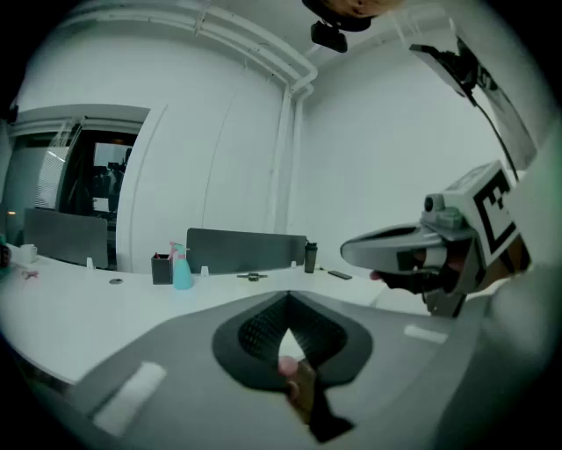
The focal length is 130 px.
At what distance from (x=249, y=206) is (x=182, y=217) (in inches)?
19.42

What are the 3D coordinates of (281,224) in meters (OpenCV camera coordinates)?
(-0.007, 0.000, 1.177)

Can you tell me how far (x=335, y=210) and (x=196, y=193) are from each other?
1013mm

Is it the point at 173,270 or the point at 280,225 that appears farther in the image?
the point at 280,225

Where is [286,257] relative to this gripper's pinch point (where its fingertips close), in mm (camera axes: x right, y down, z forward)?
(23, 170, 779)

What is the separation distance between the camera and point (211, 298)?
0.421 metres

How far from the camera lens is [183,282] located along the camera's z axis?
1.419 feet

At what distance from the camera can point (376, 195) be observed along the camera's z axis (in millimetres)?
795

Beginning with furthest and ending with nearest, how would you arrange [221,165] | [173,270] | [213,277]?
[221,165] → [213,277] → [173,270]

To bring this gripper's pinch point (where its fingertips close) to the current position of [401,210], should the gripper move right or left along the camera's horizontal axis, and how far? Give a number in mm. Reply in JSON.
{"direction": "right", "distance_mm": 747}

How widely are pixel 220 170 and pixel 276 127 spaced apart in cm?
75.4

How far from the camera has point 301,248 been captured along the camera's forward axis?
96.0 cm

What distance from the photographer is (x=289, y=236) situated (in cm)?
89.0

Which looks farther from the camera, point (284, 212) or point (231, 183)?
point (284, 212)

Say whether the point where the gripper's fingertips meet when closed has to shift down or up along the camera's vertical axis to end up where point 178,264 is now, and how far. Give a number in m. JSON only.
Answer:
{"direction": "down", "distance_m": 0.105}

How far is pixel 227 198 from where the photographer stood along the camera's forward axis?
0.917 meters

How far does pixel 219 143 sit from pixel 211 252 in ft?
2.601

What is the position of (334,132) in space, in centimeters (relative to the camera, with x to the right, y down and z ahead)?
(51.6, -91.9, 111.3)

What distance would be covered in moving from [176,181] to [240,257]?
0.636 m

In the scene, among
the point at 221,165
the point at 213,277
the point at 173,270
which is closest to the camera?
the point at 173,270

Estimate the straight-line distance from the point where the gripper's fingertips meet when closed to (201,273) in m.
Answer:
0.665

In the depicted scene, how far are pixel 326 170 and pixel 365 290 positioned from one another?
3.265 ft

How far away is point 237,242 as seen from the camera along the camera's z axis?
700mm

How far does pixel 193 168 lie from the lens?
2.473 feet

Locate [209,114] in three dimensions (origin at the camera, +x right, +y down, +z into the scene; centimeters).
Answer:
(-56.1, -84.9, 77.1)

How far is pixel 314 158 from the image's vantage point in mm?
1229

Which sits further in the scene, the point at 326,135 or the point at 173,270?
the point at 326,135
